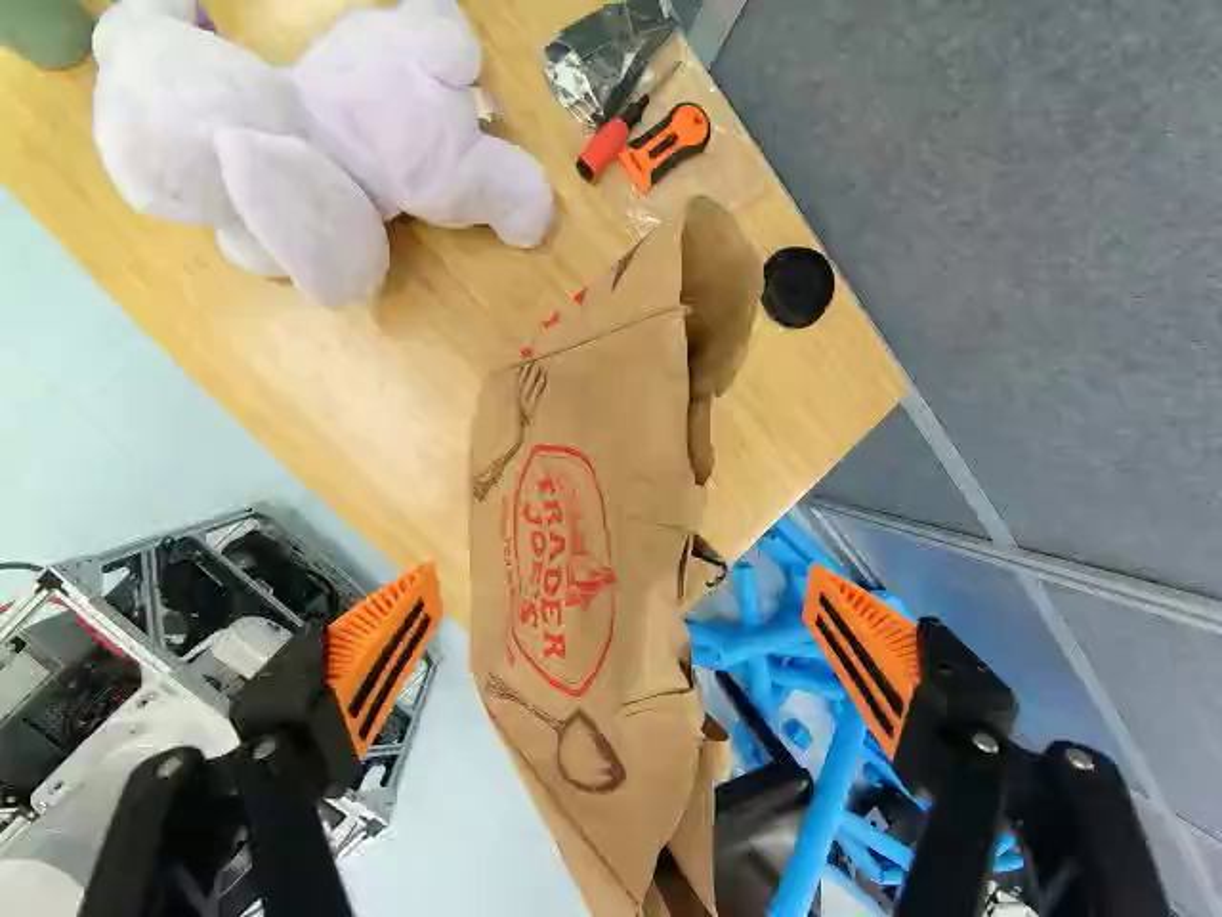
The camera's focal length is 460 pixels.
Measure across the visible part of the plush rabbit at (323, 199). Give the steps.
Physical size ~ 18.6 cm
Edge pixels: (323, 35), (323, 300)
Size in pixels = 300 - 35 = 265 px
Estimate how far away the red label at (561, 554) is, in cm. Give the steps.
Physical size ~ 17.9 cm
Edge pixels: (561, 446), (561, 690)
Size in pixels = 690 - 446 = 244 px
Depth = focal length * physical size / size in pixels = 460 * 17.9 / 244 = 33.7 cm
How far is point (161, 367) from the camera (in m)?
0.97
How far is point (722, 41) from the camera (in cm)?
48.2
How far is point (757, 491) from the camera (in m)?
0.56
